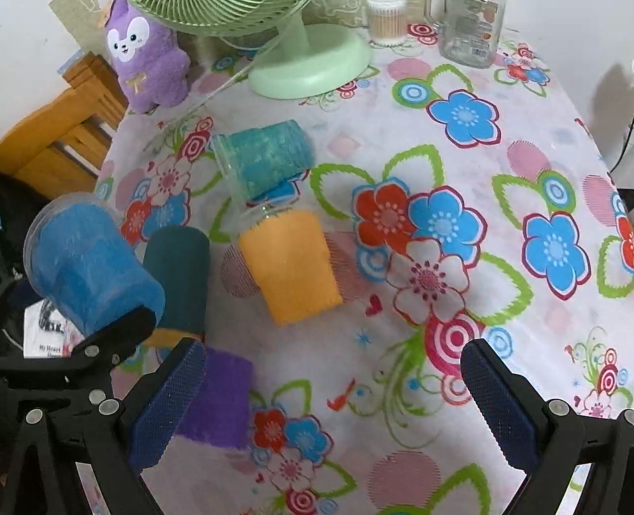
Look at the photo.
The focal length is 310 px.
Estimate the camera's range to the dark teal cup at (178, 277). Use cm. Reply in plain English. Around 24.2 centimetres.
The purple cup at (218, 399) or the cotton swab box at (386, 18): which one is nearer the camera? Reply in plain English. That's the purple cup.
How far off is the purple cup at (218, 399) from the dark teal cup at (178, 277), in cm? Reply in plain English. I get 10.9 centimetres.
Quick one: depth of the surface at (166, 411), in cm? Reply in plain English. 7.9 centimetres, roughly.
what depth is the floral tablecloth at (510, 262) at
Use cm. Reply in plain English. 22.8 centimetres.
